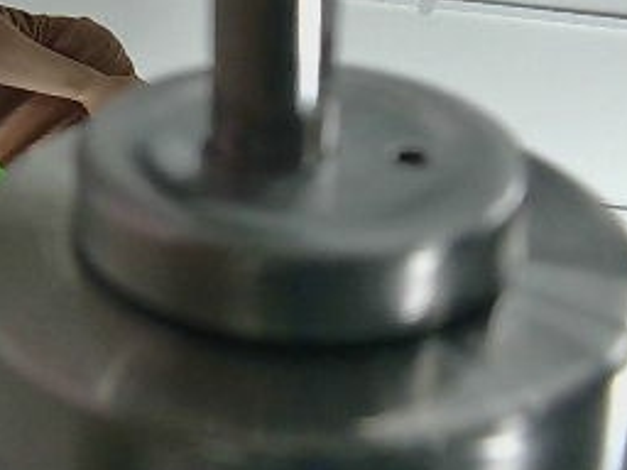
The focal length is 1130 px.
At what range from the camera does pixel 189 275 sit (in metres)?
0.155

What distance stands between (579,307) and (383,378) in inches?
1.55

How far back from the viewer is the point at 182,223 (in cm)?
15.7

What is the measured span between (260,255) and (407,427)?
0.029 m

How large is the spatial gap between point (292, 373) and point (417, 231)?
0.026 metres

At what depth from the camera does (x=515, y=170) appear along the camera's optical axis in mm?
181

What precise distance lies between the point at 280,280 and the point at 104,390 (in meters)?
0.028

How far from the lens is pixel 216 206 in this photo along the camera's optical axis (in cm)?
16.1

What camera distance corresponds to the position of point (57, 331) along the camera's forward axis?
161mm

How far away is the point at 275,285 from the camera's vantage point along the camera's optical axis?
0.153 m

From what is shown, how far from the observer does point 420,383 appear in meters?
0.157

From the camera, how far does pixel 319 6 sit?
0.168 metres

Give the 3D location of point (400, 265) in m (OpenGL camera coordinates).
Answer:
(0.011, -0.004, -0.155)

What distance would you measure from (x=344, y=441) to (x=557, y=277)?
5.4 cm

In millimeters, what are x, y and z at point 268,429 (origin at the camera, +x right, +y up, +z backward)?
(-6, -25, -148)

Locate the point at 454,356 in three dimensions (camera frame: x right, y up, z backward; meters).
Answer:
(0.019, -0.017, -0.163)

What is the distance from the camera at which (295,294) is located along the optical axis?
0.501 ft

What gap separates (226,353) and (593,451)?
55 millimetres
